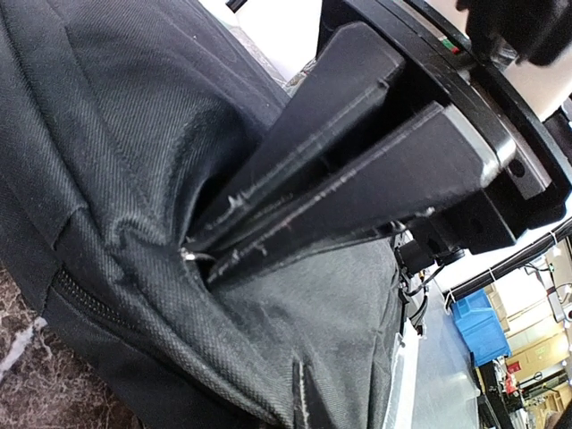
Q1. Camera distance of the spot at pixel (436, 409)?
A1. 37.0 cm

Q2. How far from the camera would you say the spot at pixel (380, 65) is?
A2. 6.6 cm

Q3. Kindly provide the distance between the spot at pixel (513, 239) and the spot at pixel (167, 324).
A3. 9.7 cm

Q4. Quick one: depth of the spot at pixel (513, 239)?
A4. 7.4 cm

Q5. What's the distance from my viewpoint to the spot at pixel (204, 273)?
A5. 7.6 cm

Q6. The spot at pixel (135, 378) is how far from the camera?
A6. 7.5 cm

